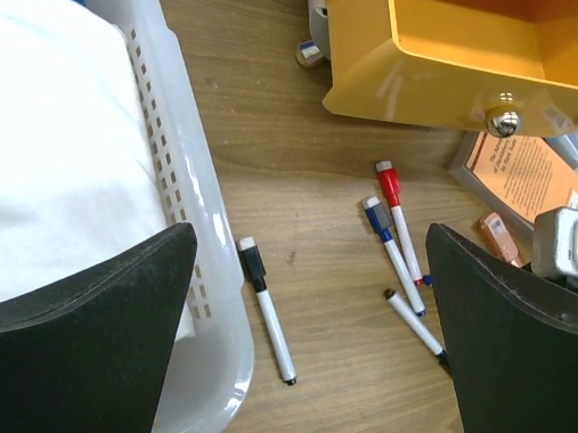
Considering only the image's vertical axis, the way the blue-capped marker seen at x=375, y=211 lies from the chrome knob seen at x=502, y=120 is down.
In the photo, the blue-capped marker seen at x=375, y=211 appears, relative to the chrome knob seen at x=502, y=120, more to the left.
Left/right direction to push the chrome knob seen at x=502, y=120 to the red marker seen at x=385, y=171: left.
